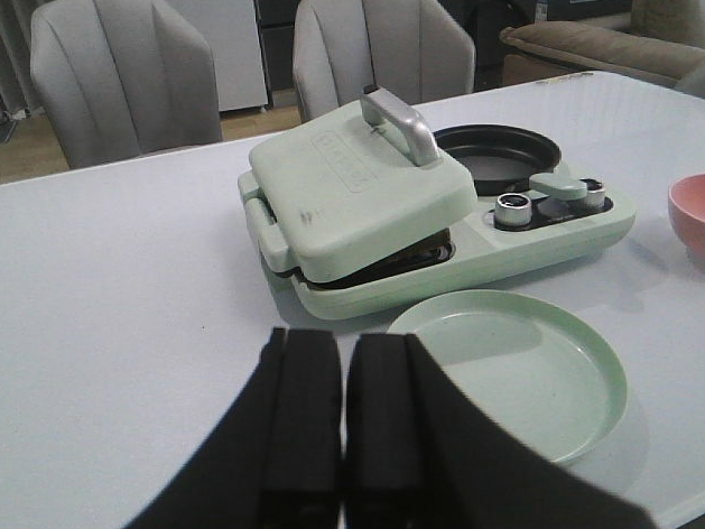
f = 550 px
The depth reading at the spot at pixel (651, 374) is 43.8 cm.
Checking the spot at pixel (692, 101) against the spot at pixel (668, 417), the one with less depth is the spot at pixel (668, 417).
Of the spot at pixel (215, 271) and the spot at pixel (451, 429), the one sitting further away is the spot at pixel (215, 271).
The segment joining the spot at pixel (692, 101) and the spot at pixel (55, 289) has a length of 101.7 cm.
